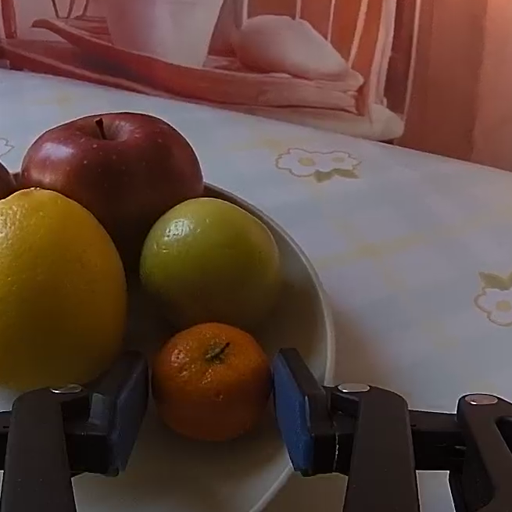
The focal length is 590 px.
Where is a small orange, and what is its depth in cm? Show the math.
Location: (209, 375)
Endpoints: (210, 323), (210, 440)
Span in pixels = 440 - 323 = 117 px
Physical span ≈ 3.4 cm
Depth = focal length × physical span / span in pixels = 590 × 3.4 / 117 = 17.1 cm
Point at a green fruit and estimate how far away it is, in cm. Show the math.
Location: (209, 263)
Endpoints: (140, 262), (279, 265)
Span in pixels = √((279 - 140)² + (265 - 262)²) = 139 px
Physical span ≈ 4.4 cm
Depth = focal length × physical span / span in pixels = 590 × 4.4 / 139 = 18.7 cm
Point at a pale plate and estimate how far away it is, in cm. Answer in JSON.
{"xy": [174, 477], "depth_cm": 15.5}
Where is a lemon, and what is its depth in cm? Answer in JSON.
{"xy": [35, 287], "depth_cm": 15.2}
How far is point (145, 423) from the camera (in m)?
0.172
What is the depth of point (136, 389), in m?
0.122
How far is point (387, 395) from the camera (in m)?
0.095
